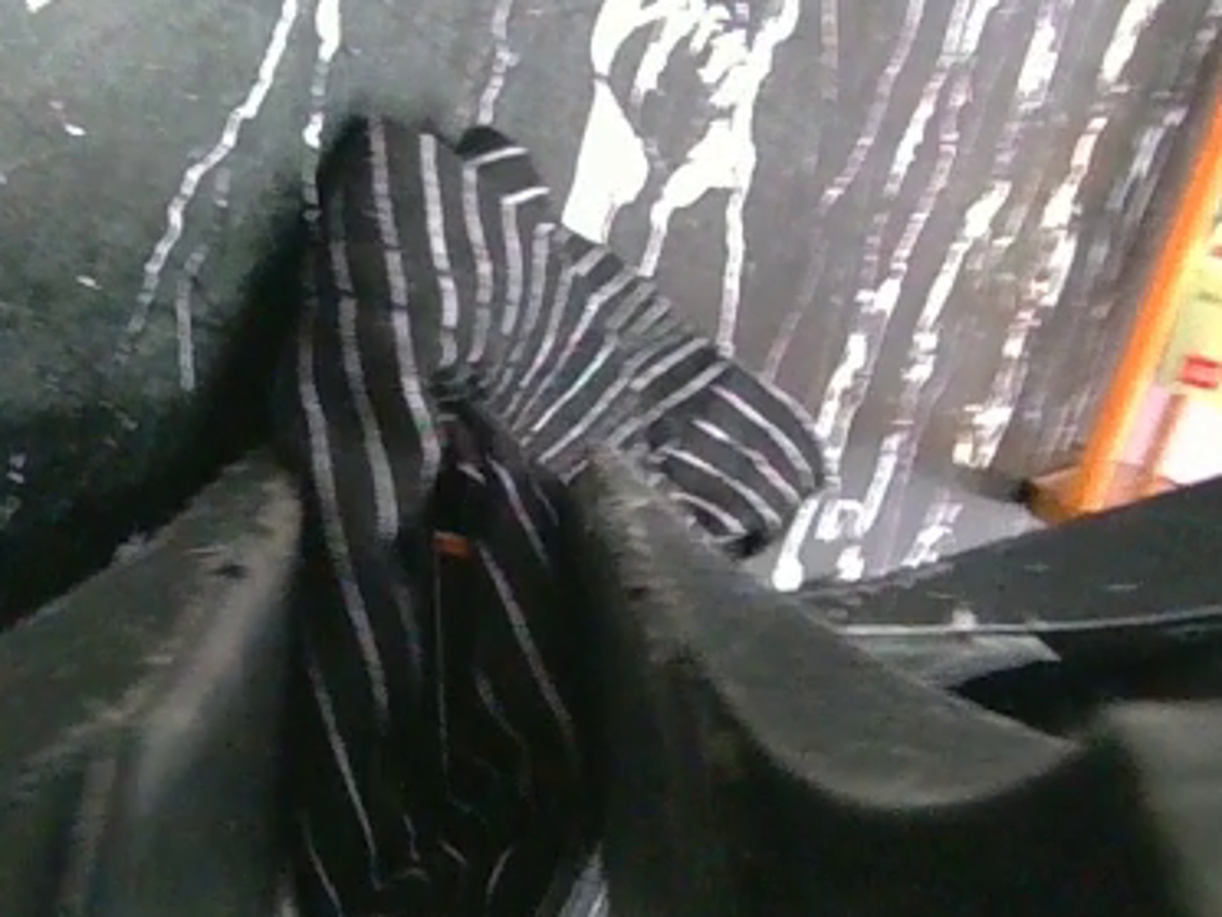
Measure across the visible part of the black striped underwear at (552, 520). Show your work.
Real size: about 7.4 cm
Endpoints: (546, 191), (561, 911)
Size in the image = sqrt((561 - 546)^2 + (911 - 191)^2) = 720 px
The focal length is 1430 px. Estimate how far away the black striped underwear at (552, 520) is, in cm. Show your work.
Depth = focal length * real size / size in the image = 1430 * 7.4 / 720 = 14.7 cm
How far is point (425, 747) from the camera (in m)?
0.126
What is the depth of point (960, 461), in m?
0.426
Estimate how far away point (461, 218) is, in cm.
14.7
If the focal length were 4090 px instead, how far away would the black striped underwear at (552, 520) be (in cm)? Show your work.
Depth = focal length * real size / size in the image = 4090 * 7.4 / 720 = 42.0 cm
